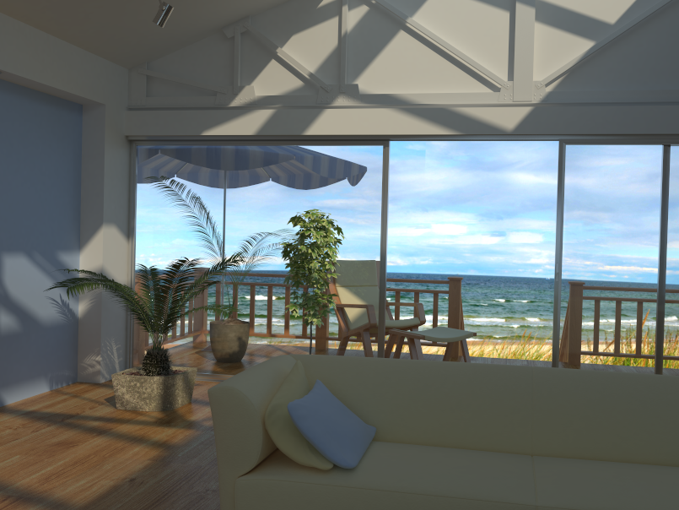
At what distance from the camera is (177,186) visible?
6.23 m

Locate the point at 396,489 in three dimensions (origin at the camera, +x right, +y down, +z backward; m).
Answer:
(0.20, 0.83, -2.65)

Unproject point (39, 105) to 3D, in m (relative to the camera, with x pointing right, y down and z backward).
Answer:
(-2.16, -1.07, -5.40)

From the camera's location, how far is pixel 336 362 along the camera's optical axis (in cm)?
348

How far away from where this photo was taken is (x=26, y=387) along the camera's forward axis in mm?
5373

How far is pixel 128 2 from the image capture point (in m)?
5.11

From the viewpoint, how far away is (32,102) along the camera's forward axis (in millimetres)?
5327

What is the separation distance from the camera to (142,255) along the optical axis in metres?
6.32

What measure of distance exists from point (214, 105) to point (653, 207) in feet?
11.3

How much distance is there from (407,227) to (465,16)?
22.0 feet

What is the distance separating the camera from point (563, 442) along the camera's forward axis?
311 centimetres

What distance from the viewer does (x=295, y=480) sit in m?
2.72

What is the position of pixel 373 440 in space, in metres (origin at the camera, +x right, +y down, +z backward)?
(0.15, 0.81, -3.29)

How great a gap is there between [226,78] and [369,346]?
8.04ft

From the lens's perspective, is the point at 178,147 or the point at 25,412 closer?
the point at 25,412

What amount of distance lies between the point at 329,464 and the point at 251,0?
13.4ft

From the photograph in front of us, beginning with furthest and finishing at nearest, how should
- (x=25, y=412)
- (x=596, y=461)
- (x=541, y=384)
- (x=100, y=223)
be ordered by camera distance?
(x=100, y=223), (x=25, y=412), (x=541, y=384), (x=596, y=461)

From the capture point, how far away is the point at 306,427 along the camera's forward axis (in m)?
2.77

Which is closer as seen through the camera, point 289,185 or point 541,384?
point 541,384

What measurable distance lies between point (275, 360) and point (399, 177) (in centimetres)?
909

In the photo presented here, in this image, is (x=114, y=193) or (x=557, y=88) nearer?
(x=557, y=88)

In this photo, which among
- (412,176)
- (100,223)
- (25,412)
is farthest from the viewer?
(412,176)

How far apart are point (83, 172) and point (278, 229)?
63.3 inches
